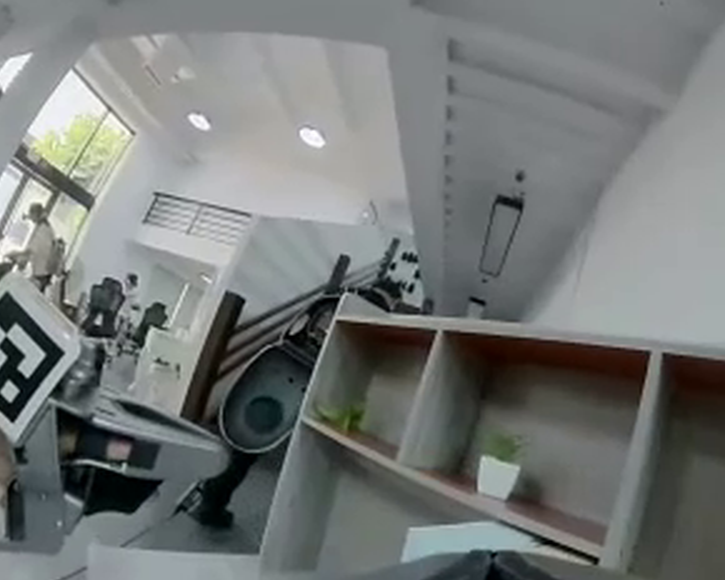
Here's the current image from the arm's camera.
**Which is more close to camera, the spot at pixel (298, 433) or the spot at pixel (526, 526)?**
The spot at pixel (526, 526)

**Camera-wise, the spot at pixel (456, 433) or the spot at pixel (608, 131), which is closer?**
The spot at pixel (456, 433)

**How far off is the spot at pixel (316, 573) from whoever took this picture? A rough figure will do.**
About 709 mm

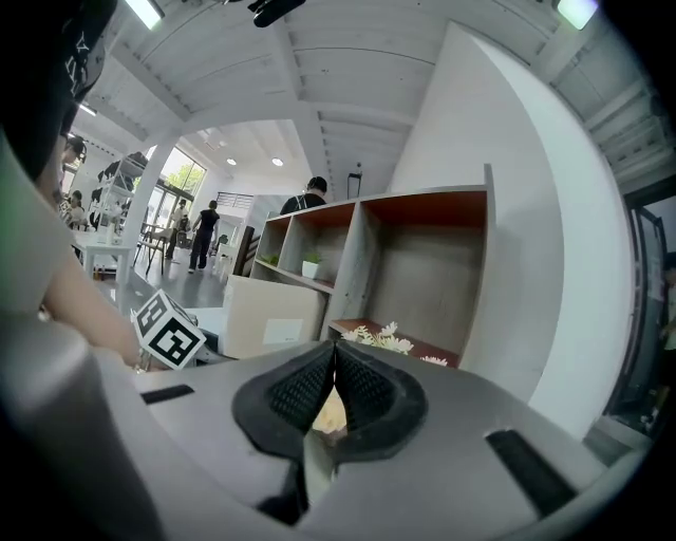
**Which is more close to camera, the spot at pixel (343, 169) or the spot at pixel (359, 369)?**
The spot at pixel (359, 369)

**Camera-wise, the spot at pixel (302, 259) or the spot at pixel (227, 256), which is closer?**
The spot at pixel (302, 259)

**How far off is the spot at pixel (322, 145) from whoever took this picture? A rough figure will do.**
About 2001 mm

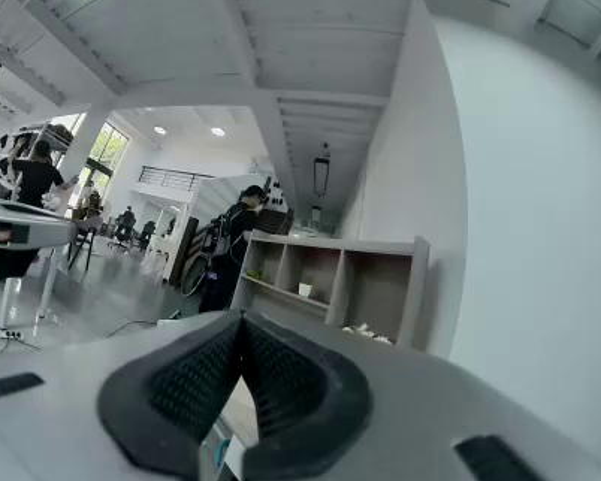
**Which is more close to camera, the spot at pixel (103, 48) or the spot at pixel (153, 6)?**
The spot at pixel (153, 6)

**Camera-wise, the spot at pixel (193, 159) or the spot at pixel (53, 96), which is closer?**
The spot at pixel (53, 96)

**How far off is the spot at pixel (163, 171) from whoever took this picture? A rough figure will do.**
About 4765 mm

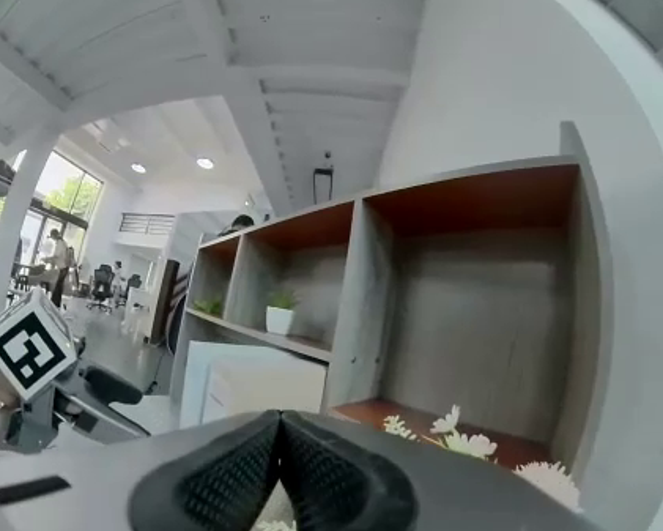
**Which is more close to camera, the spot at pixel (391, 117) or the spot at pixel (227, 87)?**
The spot at pixel (227, 87)

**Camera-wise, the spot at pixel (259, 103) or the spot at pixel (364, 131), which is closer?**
The spot at pixel (259, 103)

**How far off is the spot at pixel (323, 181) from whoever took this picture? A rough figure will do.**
About 2432 mm

